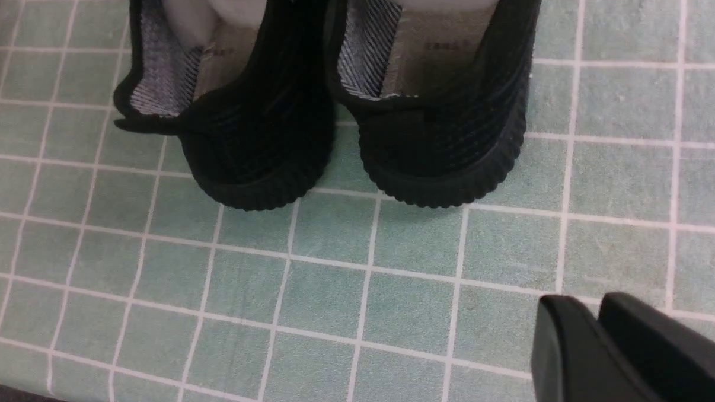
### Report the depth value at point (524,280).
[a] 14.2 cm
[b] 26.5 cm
[b] 26.5 cm

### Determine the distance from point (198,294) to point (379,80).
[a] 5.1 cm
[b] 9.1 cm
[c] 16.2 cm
[c] 16.2 cm

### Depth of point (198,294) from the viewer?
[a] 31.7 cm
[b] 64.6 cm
[a] 31.7 cm

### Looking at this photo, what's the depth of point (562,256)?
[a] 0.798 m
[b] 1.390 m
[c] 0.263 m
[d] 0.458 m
[c] 0.263 m

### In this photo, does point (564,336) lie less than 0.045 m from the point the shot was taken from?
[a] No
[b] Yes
[a] No

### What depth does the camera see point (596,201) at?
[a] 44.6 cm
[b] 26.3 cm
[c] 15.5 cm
[b] 26.3 cm

